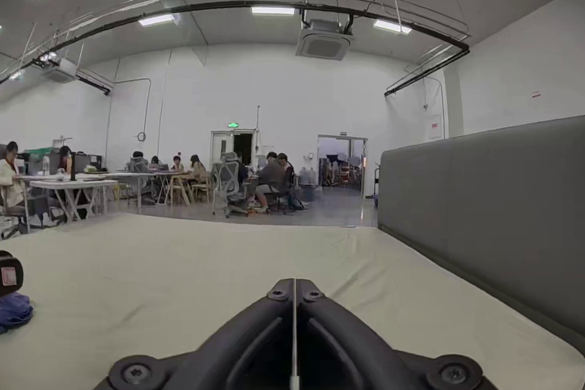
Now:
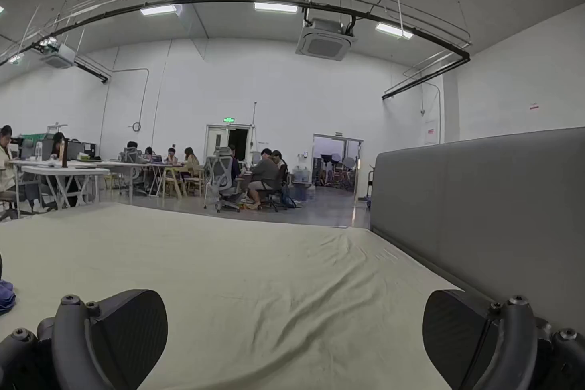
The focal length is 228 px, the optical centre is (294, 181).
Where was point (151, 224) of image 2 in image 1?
[162, 232]
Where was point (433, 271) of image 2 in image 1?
[441, 266]
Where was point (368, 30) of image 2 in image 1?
[366, 28]
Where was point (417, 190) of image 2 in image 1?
[422, 187]
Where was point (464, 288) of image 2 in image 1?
[472, 282]
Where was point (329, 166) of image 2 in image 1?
[335, 166]
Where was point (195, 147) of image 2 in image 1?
[200, 153]
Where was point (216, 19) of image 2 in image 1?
[214, 26]
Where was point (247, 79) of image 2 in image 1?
[249, 83]
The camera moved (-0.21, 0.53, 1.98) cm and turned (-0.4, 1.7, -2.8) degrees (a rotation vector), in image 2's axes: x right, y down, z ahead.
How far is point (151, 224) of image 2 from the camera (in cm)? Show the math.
Same point in image 1: (162, 232)
Lens distortion: too large to triangulate
Depth by eye: about 107.3 cm
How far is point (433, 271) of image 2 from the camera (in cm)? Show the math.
Same point in image 1: (441, 266)
Lens distortion: too large to triangulate
Depth by eye: about 75.9 cm
